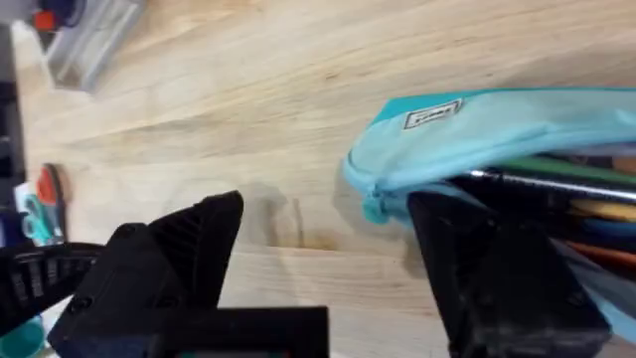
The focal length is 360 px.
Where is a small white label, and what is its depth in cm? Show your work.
Location: (427, 114)
Opposite edges: (405, 121), (461, 104)
Size in pixels = √((461 - 405)² + (121 - 104)²) = 59 px
True size ≈ 3.4 cm
Distance from the camera = focal length × true size / size in pixels = 360 × 3.4 / 59 = 20.7 cm
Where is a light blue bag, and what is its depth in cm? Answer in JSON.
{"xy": [435, 135], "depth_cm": 21.2}
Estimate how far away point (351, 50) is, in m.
0.289
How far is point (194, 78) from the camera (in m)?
0.390
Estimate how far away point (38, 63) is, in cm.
58.7
